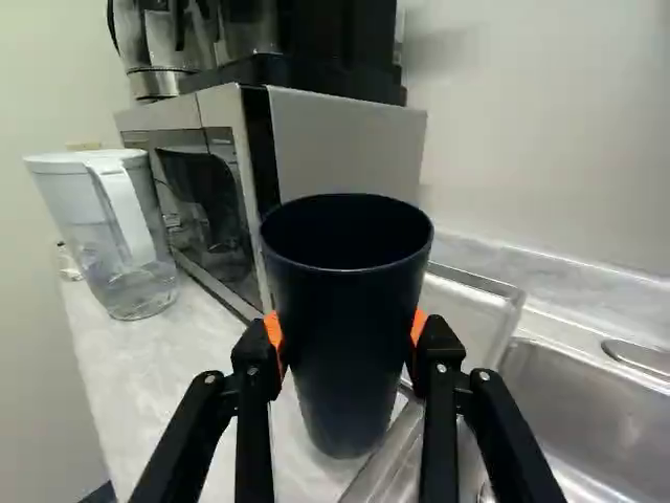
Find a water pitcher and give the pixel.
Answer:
(115, 231)

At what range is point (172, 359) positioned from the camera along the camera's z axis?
13.90 inches

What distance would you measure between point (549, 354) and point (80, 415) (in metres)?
1.252

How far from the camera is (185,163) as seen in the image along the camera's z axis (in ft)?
1.119

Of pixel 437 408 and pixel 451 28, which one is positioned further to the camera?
pixel 451 28

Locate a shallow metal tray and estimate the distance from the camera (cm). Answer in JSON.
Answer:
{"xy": [472, 297], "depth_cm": 48.8}

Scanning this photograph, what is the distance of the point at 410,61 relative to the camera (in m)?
0.506

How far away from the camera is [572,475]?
0.370 m

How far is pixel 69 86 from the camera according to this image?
0.569 meters

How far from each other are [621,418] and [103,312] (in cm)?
83.7

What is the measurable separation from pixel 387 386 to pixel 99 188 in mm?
409

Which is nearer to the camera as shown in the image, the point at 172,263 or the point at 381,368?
the point at 381,368

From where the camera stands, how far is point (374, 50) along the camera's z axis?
0.354 m

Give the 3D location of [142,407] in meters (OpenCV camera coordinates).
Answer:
(-0.237, 0.170, 0.291)

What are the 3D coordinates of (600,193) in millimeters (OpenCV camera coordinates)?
(412, -111, 393)

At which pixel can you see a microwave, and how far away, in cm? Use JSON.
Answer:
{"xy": [336, 141], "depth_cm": 30.7}

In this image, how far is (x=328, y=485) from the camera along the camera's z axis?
0.223m

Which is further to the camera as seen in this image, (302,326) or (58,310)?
(58,310)

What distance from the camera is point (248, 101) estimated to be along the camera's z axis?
220 mm

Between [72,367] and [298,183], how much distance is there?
0.956 m

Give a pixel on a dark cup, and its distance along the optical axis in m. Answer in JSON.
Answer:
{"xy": [344, 314], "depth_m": 0.101}
